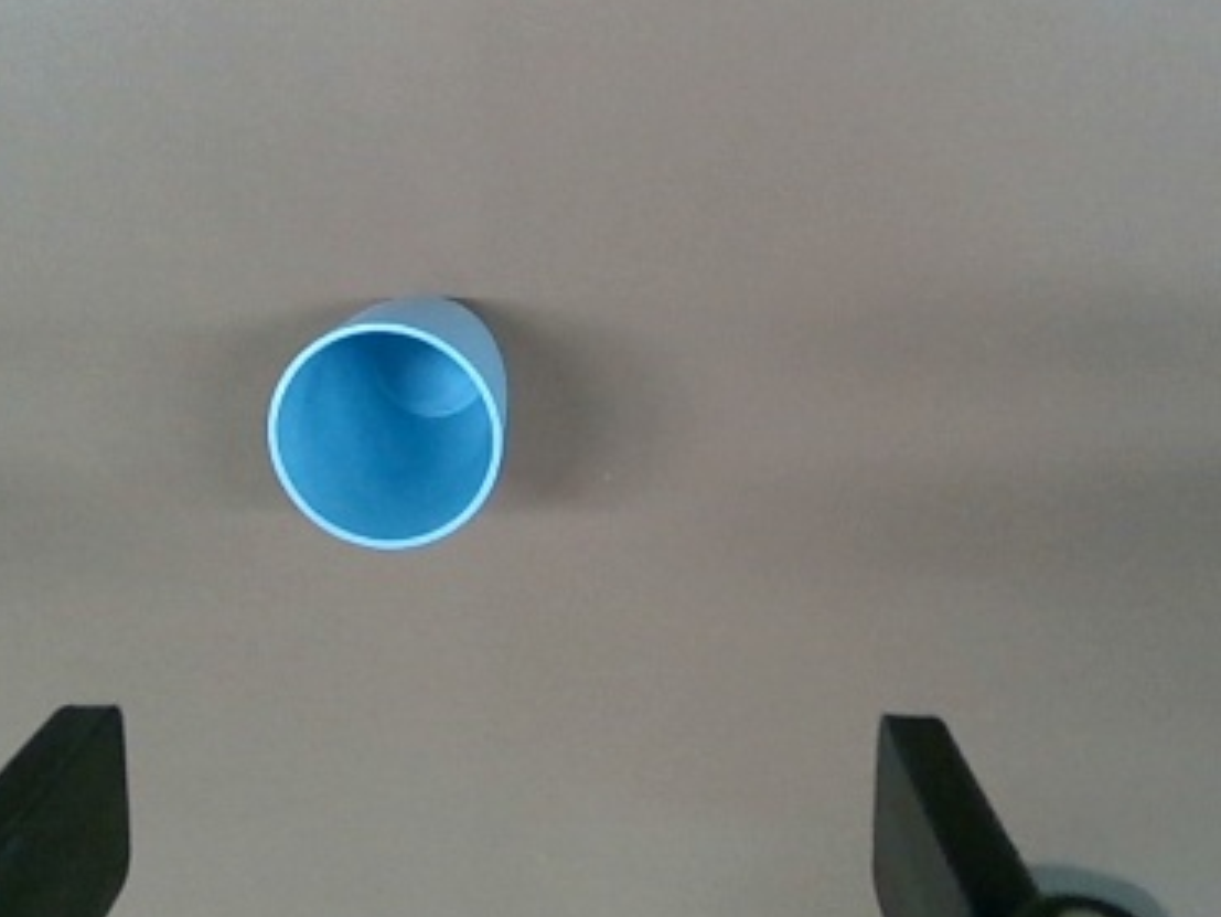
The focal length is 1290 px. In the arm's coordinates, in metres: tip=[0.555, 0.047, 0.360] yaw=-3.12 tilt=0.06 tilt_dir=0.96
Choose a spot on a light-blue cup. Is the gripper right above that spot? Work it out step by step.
Light-blue cup: pixel (385, 422)
Spot straight below the gripper: (591, 282)
Offset right in the image ≈ -0.082 m
Offset up in the image ≈ -0.054 m
Image right, in the arm's axes = (cos(yaw), sin(yaw)) = (cos(-3.12), sin(-3.12)) = (-1.000, -0.022)
Image up, in the arm's axes = (-sin(yaw), cos(yaw)) = (0.022, -1.000)
Move = offset right × image right + offset up × image up = -0.082 × (-1.000, -0.022) + (-0.054) × (0.022, -1.000) = (0.081, 0.056) m
Goal = tip + move = (0.555, 0.047) + (0.081, 0.056) = (0.636, 0.103) m
Distance to move = √(0.081² + 0.056²) = 0.098 m
Lined up (within 0.02 m)? 0.098 ≥ 0.02, so no
